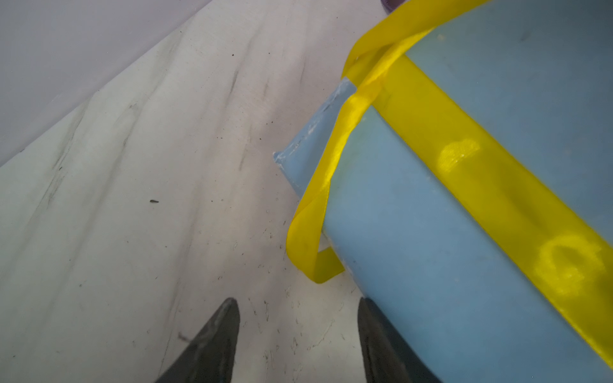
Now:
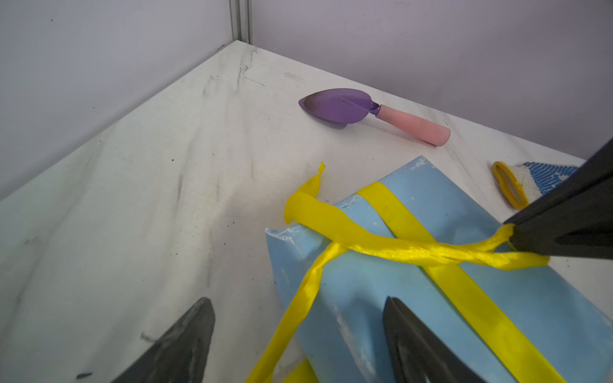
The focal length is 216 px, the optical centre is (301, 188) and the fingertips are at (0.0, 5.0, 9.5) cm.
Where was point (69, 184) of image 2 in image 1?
[157, 67]
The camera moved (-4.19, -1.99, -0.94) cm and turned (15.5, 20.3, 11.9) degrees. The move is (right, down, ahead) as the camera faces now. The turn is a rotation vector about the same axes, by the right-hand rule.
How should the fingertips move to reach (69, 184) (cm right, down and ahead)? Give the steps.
Same point in image 1: (157, 67)
Lens distortion: small
With the camera's turn undone = (157, 67) rotated by (-15.5, -20.3, -11.9) degrees = (8, 152)
Shift in x = 8 - 69 = -61 px
Pixels from centre = 8 - 301 = -293 px
Depth = (focal length · move right - pixels from centre · move ahead) / shift = (216 · (-4.19) - (-293) · (-0.94)) / (-61) = (-905.04 - 275.42) / (-61) = -1180.46 / (-61) = 19.4 cm
Right of the camera ≈ -21.0 cm
Down from the camera ≈ -0.3 cm
From the fingertips = (right, down, depth) - fingertips = (-21.0, -0.3, 19.4) - (0.0, 5.0, 9.5) = (-21.0, -5.3, 9.9) cm
If I closed now, would that point be between the fingertips? no
